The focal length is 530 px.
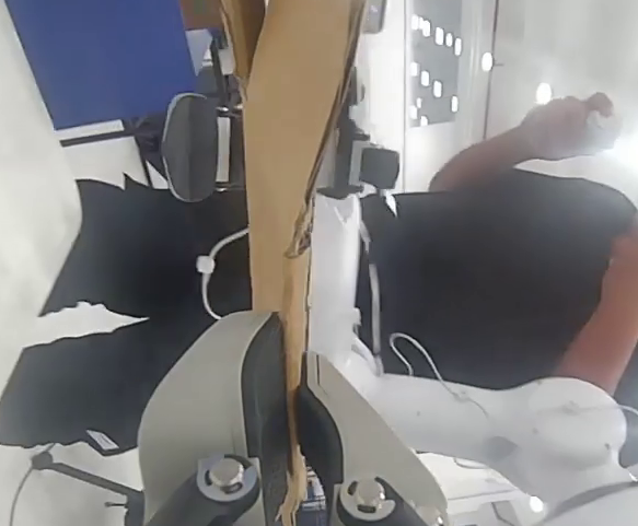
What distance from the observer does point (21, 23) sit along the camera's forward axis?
1.767 ft

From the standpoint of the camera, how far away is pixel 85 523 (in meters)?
1.701

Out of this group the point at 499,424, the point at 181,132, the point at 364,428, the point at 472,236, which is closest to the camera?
the point at 364,428

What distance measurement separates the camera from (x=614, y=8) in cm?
607.6

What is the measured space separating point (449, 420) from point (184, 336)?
435mm

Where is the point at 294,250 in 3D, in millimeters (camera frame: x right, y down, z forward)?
(-6, -3, 136)

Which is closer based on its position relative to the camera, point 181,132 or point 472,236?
point 181,132

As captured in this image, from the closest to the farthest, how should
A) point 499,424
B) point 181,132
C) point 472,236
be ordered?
point 181,132 < point 499,424 < point 472,236

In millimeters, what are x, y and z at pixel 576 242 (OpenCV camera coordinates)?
(382, -30, 805)

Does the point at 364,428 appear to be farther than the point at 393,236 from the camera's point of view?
No

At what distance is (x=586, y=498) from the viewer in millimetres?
476

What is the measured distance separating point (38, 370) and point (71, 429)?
11.3cm

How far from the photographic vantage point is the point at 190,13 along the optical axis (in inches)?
26.29

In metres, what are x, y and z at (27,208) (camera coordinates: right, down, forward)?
(-0.263, -0.051, 0.474)

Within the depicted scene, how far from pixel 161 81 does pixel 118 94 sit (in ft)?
0.162

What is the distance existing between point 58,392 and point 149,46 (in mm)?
531

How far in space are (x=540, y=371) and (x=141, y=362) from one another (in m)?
0.599

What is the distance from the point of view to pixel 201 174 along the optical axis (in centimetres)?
33.0

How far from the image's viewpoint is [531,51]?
720.1cm

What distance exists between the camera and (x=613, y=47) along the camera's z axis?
6.124 metres

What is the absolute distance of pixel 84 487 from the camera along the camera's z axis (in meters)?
1.766

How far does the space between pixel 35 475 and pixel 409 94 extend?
7.116m

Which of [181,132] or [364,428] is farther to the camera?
[181,132]
